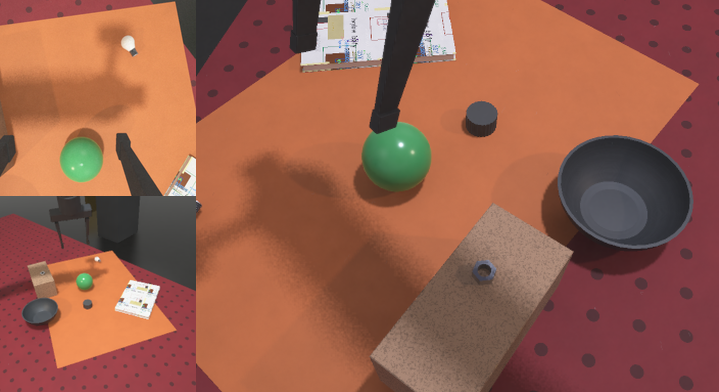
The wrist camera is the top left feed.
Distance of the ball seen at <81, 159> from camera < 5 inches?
No.
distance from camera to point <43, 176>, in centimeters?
About 32.7 centimeters.
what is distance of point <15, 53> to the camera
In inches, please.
About 13.2 inches.
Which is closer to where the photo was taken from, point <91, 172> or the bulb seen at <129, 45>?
Point <91, 172>.
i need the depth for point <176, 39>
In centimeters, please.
About 36.6 centimeters.
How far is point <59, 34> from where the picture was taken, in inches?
About 13.6 inches.
